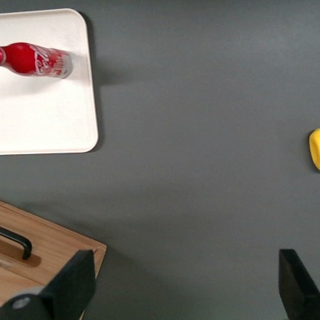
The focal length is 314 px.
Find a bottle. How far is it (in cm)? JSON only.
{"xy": [30, 60], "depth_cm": 46.9}
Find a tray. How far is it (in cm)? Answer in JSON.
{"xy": [28, 128], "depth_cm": 61.7}
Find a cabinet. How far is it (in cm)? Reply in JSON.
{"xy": [11, 258], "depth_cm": 50.3}
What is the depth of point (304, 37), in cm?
54.8
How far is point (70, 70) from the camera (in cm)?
58.6
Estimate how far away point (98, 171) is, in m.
0.622
